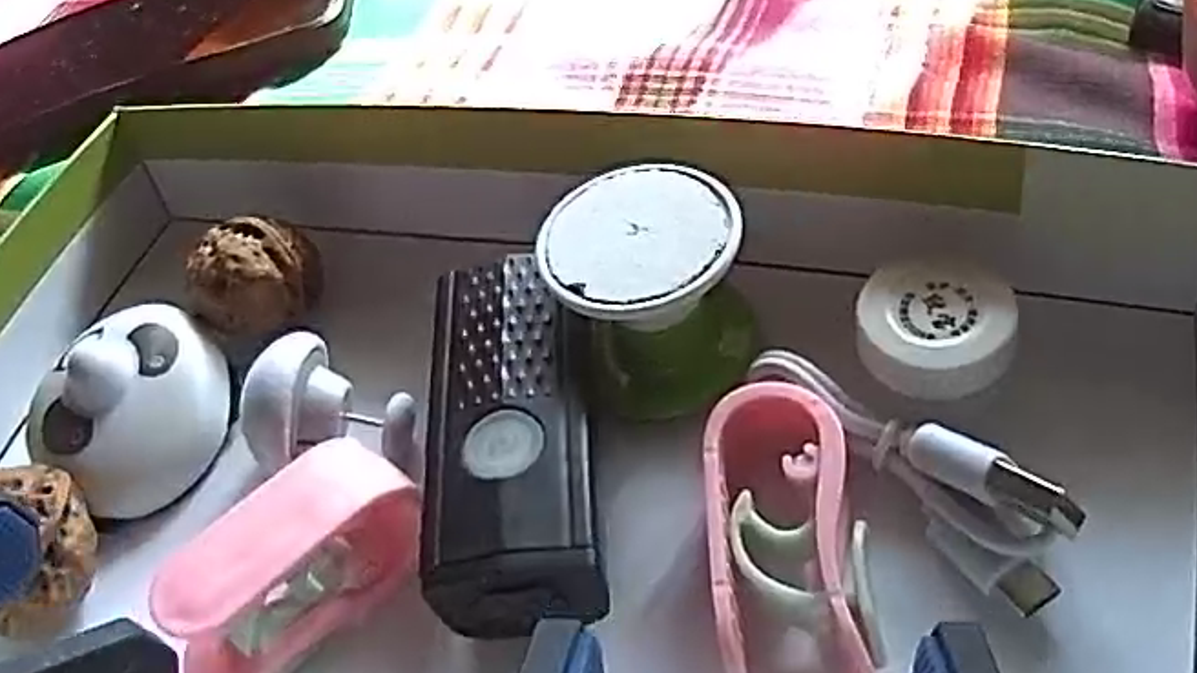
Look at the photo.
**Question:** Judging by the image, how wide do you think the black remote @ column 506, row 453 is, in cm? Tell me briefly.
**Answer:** 2.6 cm or so.

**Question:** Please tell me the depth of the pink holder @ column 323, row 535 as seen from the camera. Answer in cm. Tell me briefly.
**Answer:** Around 15.9 cm.

